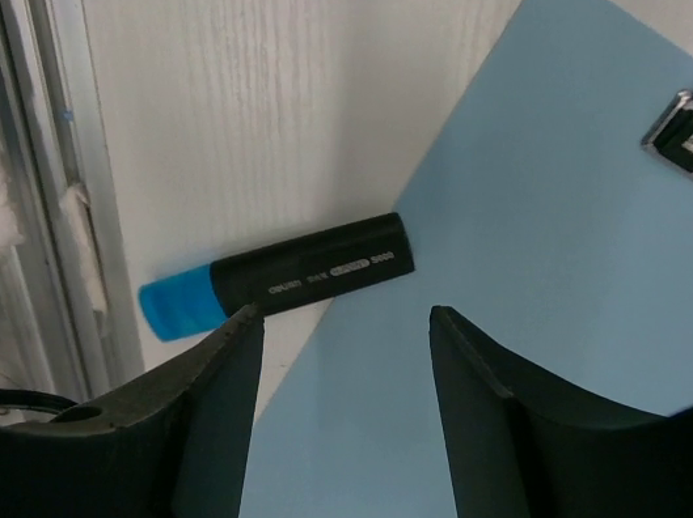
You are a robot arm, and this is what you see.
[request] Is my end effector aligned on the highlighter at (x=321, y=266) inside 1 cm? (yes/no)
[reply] No.
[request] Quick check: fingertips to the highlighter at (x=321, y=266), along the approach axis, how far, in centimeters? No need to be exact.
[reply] ~3 cm.
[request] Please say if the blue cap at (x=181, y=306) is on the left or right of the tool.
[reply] Left.
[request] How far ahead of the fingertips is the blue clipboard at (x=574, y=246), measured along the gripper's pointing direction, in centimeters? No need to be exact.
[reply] ~4 cm.
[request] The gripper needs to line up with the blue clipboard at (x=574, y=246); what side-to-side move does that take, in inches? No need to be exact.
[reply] 3 in to the right.
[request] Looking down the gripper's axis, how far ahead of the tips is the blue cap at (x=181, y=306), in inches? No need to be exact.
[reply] ~1 in.
